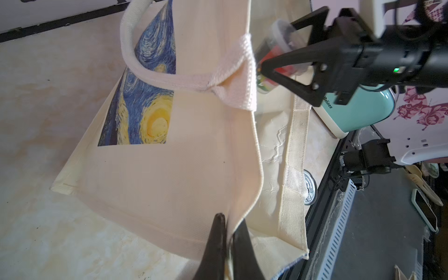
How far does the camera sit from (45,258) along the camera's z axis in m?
0.233

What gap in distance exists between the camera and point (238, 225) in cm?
7.9

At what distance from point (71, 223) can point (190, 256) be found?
0.272 metres

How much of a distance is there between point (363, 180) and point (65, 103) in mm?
851

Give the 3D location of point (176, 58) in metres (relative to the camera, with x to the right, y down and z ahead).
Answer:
(-0.046, -0.069, 0.150)

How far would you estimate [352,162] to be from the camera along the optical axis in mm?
512

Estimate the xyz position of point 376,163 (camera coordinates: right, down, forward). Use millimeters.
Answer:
(427, 77, 442)

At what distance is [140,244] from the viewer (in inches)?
10.94

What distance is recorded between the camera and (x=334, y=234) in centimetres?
44.5

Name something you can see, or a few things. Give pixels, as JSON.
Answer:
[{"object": "clear seed jar", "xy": [278, 36]}]

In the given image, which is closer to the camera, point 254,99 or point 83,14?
point 254,99

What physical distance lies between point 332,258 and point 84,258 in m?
0.553

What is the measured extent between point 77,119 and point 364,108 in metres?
0.729

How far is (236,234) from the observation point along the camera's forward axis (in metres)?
0.075

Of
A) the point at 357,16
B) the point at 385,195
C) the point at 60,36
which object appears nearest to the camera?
the point at 357,16

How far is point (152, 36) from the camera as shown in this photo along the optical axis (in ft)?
0.571

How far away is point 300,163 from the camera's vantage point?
281 millimetres

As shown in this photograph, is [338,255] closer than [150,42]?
No
